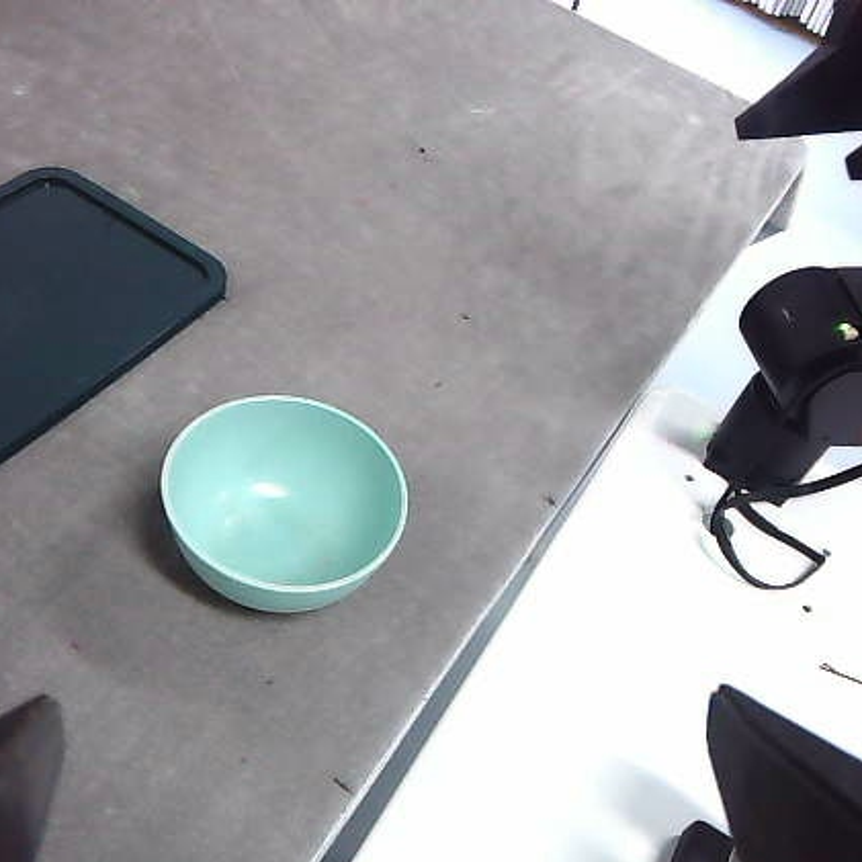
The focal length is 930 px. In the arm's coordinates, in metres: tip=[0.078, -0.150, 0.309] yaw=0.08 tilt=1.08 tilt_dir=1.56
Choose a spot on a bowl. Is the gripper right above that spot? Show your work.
Bowl: at (285, 498)
Where the gripper would land: below the picture
Error right in the picture ≈ -0.012 m
Error up in the picture ≈ 0.276 m
Picture right, in the arm's axes = (cos(yaw), sin(yaw)) = (cos(0.08), sin(0.08)) = (0.997, 0.080)
Picture up, in the arm's axes = (-sin(yaw), cos(yaw)) = (-0.080, 0.997)
Move = error right × picture right + error up × picture up = -0.012 × (0.997, 0.080) + 0.276 × (-0.080, 0.997) = (-0.034, 0.274) m
Target = tip + move = (0.078, -0.150) + (-0.034, 0.274) = (0.044, 0.124) m
Length of the move = √((-0.034)² + 0.274²) = 0.276 m
Lined up (within 0.02 m)? 0.276 ≥ 0.02, so no
